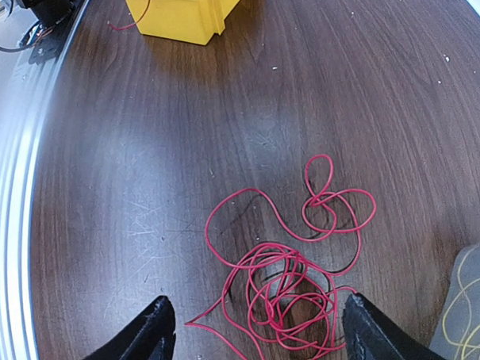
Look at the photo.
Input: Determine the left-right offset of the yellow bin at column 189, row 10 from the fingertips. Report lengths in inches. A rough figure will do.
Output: left: 3
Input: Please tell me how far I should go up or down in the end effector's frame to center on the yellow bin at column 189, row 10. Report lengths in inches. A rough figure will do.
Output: up: 5
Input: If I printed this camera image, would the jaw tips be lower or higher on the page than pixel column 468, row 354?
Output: higher
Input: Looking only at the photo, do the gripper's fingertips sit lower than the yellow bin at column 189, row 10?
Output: yes
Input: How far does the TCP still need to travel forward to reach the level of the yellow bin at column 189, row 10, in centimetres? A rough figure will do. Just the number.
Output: 22
